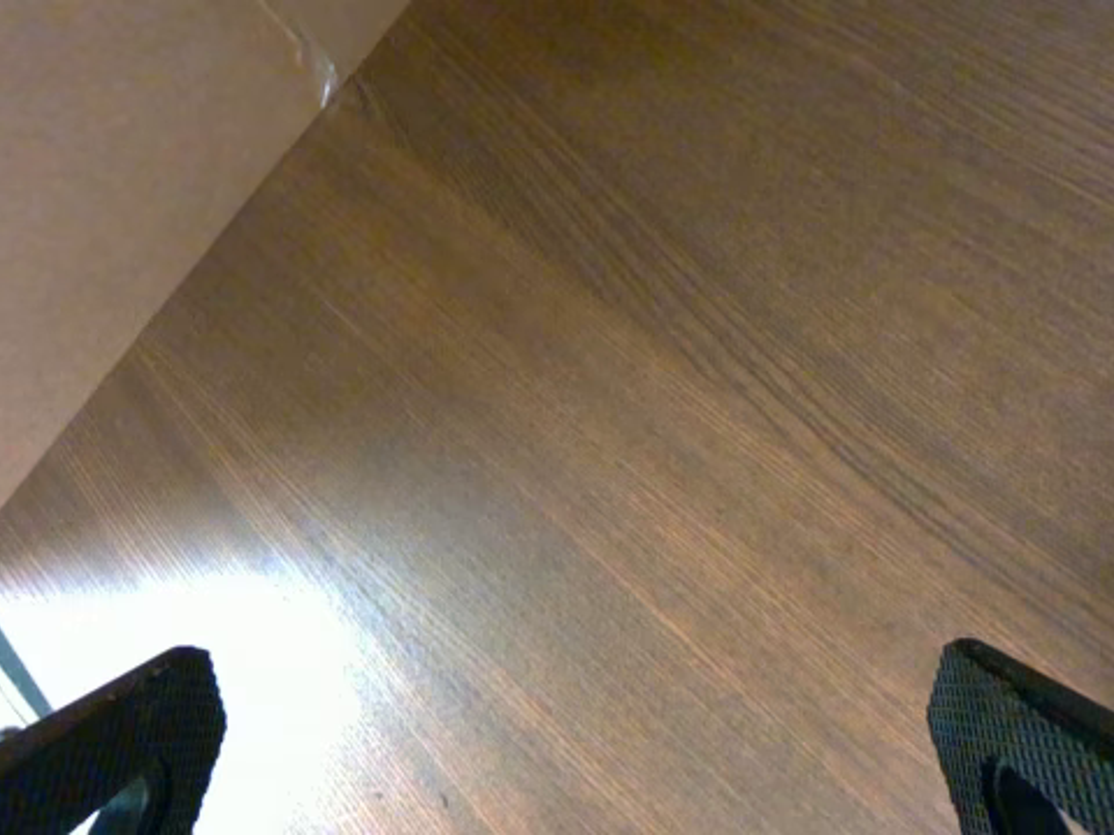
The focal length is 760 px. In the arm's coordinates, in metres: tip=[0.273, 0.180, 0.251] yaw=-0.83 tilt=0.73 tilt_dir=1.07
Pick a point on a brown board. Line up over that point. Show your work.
Brown board: at (26, 212)
Spot straight below the gripper: (738, 624)
Gap right in the image ≈ -0.334 m
Gap up in the image ≈ 0.194 m
Image right, in the arm's axes = (cos(yaw), sin(yaw)) = (cos(-0.83), sin(-0.83)) = (0.675, -0.738)
Image up, in the arm's axes = (-sin(yaw), cos(yaw)) = (0.738, 0.675)
Move = gap right × image right + gap up × image up = -0.334 × (0.675, -0.738) + 0.194 × (0.738, 0.675) = (-0.082, 0.377) m
Target = tip + move = (0.273, 0.180) + (-0.082, 0.377) = (0.191, 0.557) m
Length of the move = √((-0.082)² + 0.377²) = 0.386 m
Lined up already (within 0.02 m)? 0.386 ≥ 0.02, so no
